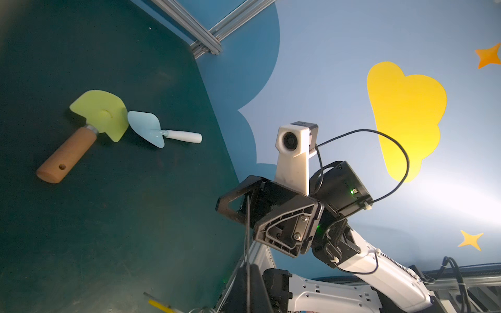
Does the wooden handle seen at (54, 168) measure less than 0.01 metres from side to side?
No
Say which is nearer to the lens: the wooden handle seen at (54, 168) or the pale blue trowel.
wooden handle
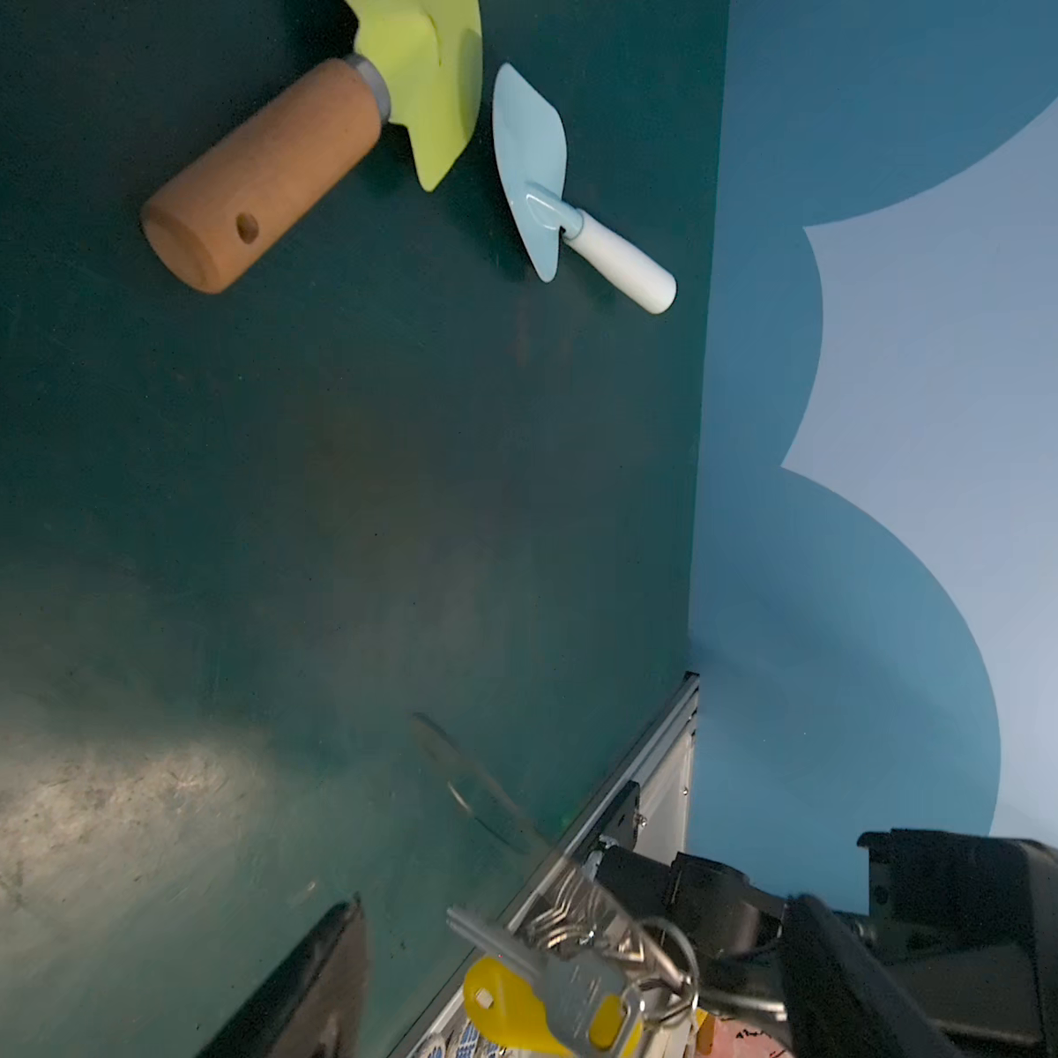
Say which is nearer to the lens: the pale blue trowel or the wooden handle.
wooden handle
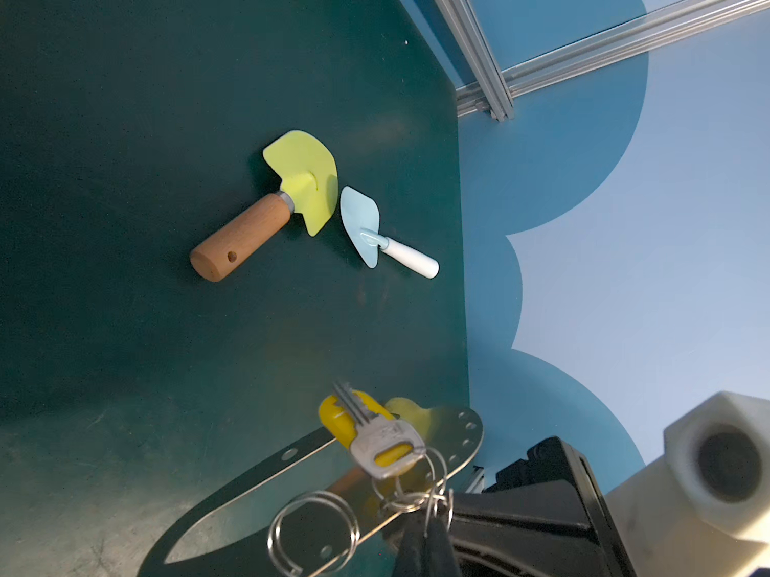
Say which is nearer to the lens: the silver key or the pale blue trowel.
silver key
